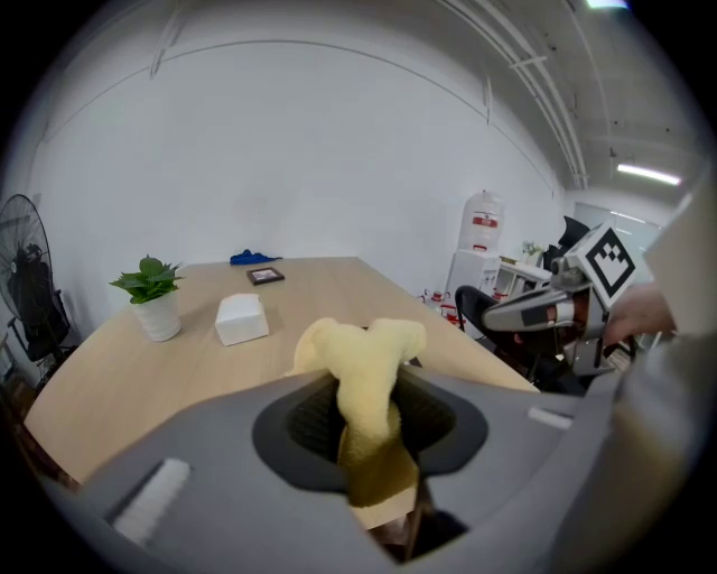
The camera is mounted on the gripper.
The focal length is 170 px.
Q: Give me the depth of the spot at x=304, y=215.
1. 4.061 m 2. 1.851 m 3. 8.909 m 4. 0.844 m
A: 4
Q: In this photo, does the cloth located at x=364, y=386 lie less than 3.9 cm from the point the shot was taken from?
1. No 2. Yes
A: 1
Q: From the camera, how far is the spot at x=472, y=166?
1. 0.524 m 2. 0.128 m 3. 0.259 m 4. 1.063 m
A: 4
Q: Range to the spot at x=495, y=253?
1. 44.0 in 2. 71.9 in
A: 1
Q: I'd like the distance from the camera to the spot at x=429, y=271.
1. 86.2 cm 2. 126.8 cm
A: 2
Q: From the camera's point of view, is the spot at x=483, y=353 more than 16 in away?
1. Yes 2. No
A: 2
